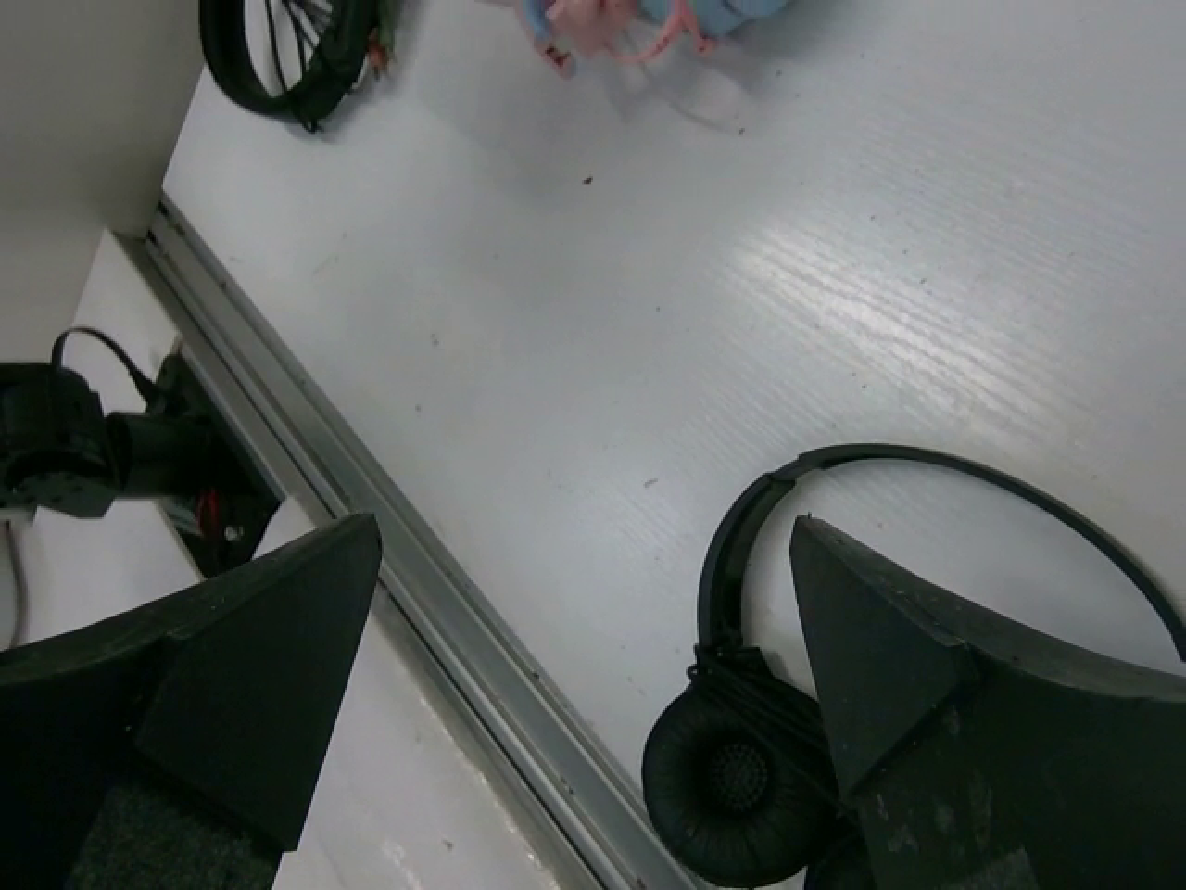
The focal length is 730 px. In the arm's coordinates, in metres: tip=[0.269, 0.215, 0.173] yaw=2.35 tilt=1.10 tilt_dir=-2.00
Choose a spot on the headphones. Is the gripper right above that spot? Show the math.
Headphones: at (747, 807)
Spot straight below the gripper: (833, 530)
Gap right in the image ≈ -0.019 m
Gap up in the image ≈ -0.093 m
Image right, in the arm's axes = (cos(yaw), sin(yaw)) = (cos(2.35), sin(2.35)) = (-0.703, 0.711)
Image up, in the arm's axes = (-sin(yaw), cos(yaw)) = (-0.711, -0.703)
Move = gap right × image right + gap up × image up = -0.019 × (-0.703, 0.711) + (-0.093) × (-0.711, -0.703) = (0.079, 0.052) m
New position = tip + move = (0.269, 0.215) + (0.079, 0.052) = (0.348, 0.267) m
Distance to move = √(0.079² + 0.052²) = 0.095 m
Lined up (within 0.02 m)? 0.095 ≥ 0.02, so no
